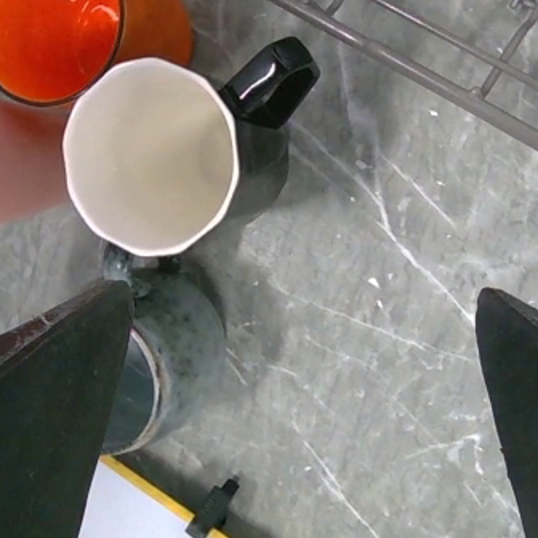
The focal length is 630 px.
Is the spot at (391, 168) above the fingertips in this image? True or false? True.
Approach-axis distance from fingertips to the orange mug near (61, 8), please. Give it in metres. Something like 0.24 meters.
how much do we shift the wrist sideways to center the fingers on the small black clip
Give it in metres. Something like 0.06 meters to the left.
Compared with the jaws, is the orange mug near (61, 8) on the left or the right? I'm going with left.
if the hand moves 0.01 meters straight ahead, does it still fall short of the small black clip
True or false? true
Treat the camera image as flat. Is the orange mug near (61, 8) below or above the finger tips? In the camera image, the orange mug near (61, 8) is above the finger tips.
